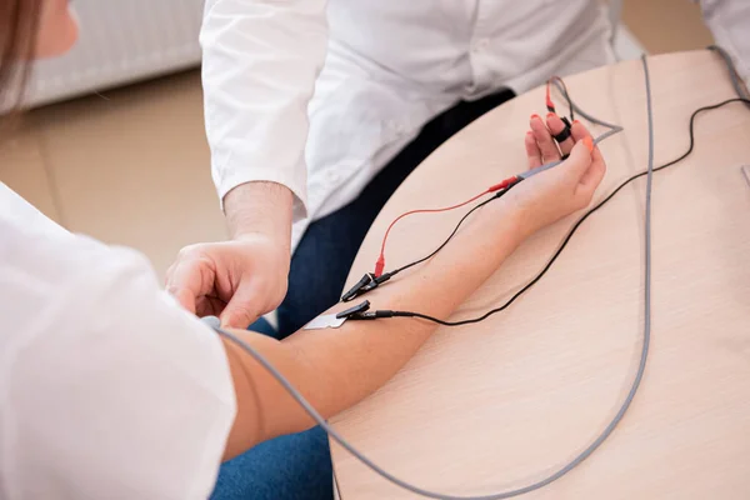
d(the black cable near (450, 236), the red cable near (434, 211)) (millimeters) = 31
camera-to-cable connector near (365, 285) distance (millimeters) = 854
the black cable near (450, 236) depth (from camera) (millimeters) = 891
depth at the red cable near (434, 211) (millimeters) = 910
